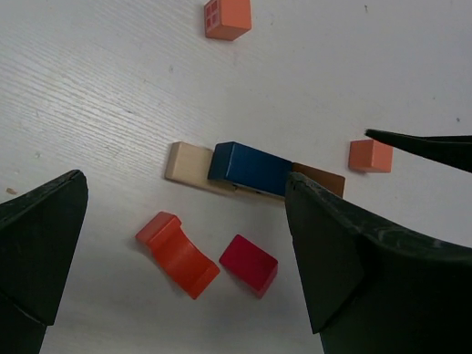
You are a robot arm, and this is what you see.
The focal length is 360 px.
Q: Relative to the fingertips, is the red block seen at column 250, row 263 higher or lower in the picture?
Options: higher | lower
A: lower
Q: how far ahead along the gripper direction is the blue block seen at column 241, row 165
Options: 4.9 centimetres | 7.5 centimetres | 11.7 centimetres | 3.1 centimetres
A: 7.5 centimetres
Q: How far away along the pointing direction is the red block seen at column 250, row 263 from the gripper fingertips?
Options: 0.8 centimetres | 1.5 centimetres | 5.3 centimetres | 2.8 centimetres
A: 2.8 centimetres
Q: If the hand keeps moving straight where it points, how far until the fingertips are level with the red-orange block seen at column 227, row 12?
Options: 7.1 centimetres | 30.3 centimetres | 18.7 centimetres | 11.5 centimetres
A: 18.7 centimetres
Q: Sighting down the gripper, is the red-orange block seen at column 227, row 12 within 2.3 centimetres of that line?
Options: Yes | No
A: No
